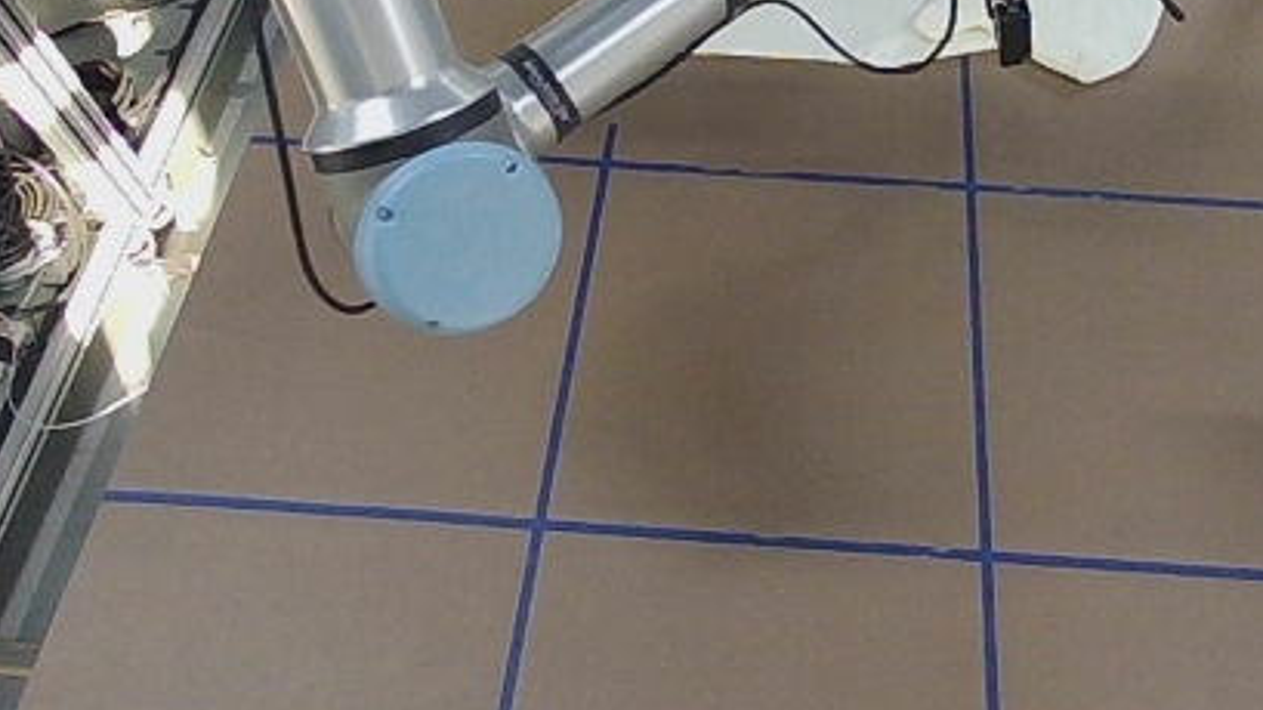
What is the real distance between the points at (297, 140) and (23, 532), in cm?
106.1
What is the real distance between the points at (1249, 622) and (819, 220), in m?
0.545
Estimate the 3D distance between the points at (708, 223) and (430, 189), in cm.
59.4
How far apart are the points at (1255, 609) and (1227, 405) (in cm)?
19.2
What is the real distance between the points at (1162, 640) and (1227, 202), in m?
0.484
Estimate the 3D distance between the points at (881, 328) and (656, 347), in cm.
22.5
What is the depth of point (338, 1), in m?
0.620
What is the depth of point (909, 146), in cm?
126.8
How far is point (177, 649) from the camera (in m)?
0.958
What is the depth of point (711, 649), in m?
0.959
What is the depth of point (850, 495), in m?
1.037
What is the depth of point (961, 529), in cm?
102.0
